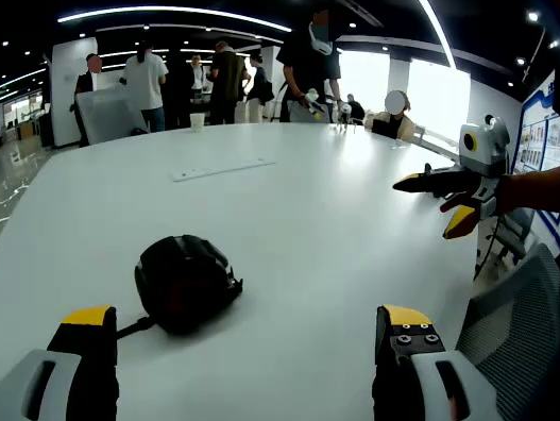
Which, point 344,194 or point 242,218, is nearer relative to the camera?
point 242,218

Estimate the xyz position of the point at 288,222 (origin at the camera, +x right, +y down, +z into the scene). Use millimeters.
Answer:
(15, 21, 388)

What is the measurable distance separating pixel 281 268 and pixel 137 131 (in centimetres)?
119.6

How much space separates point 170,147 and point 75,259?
58.9 cm

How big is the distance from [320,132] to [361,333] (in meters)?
1.210

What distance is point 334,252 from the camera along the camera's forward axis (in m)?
0.332

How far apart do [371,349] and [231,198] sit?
0.361 meters

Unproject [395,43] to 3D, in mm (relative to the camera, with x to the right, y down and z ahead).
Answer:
(2920, -3884, 3678)

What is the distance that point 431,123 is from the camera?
13.681 feet

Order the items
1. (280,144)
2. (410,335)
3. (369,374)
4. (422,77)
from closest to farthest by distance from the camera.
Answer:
1. (410,335)
2. (369,374)
3. (280,144)
4. (422,77)

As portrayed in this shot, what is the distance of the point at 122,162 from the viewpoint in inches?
22.34

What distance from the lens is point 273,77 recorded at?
509.2 centimetres

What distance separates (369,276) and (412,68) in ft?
19.964

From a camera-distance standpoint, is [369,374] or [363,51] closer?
[369,374]

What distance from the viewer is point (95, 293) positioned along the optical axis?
19.4 cm

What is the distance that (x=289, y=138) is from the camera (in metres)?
0.980

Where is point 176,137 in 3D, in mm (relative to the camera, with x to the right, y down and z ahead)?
(-435, -314, 850)

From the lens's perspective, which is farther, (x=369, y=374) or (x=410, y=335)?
(x=369, y=374)

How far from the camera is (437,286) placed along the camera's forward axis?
275 millimetres

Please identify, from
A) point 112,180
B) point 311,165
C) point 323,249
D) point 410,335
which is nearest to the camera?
point 410,335

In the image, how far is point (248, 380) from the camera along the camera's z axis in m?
0.160

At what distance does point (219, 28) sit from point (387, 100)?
4273 mm

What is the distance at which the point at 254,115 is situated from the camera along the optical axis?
10.761 ft
